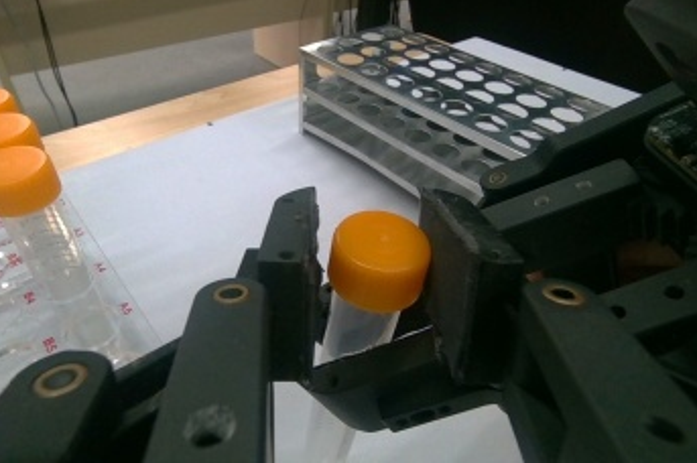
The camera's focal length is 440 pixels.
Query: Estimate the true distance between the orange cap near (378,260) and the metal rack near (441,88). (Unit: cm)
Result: 22.4 centimeters.
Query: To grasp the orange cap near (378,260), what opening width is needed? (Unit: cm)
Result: 1.9 centimeters.
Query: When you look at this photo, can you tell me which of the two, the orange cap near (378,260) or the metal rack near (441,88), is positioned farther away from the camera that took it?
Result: The metal rack.
